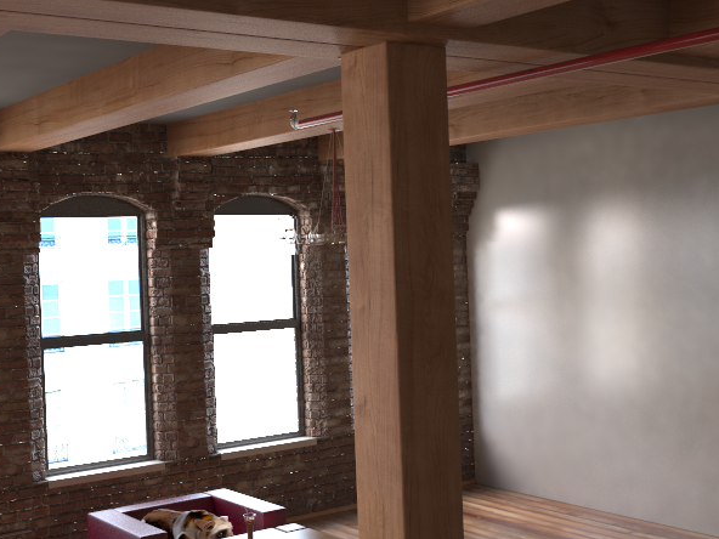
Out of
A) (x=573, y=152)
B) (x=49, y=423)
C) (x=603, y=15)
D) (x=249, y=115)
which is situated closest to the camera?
(x=603, y=15)

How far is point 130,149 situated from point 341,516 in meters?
3.66

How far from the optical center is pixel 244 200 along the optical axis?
9.26m

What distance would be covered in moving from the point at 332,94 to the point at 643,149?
3226 millimetres

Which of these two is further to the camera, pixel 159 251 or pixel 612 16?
pixel 159 251

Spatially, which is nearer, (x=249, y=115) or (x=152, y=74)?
(x=152, y=74)

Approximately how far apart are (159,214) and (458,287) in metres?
3.27

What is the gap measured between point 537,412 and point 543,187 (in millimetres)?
2053

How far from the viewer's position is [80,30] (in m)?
3.56

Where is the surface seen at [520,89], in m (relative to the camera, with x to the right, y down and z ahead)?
(0.83, -0.93, 5.57)

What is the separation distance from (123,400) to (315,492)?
77.3 inches

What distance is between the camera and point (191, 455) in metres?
8.76

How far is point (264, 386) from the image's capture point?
9377 mm

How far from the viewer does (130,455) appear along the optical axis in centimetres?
863

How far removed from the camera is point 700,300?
27.6ft

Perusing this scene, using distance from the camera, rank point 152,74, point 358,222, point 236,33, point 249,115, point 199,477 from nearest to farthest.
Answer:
point 236,33, point 358,222, point 152,74, point 249,115, point 199,477

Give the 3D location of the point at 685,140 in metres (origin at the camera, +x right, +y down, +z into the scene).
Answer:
(2.56, -1.02, 8.45)

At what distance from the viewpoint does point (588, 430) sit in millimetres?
9392

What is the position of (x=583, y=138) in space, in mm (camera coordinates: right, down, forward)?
(1935, -1128, 9296)

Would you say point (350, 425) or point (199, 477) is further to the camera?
point (350, 425)

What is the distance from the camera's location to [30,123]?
22.7 ft

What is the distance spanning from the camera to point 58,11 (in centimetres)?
327

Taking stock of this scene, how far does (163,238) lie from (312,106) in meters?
2.26
